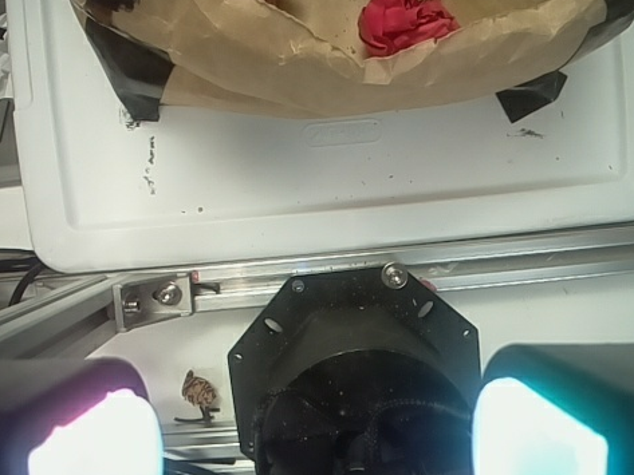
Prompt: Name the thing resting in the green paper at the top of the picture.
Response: The paper is brown; a crumpled red object.

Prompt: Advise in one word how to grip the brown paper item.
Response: Gently

Prompt: Camera distance of the spot at pixel 272,151, in mm?
Response: 264 mm

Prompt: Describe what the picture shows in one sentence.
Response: A robot's or hand-held gripper's camera looks over a black mounting plate and a metal rail towards a white plastic lid or tray, on which sits a crumpled brown paper item with black patches and something red in it.

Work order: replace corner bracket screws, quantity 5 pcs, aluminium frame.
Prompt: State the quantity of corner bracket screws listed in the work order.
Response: 5 pcs

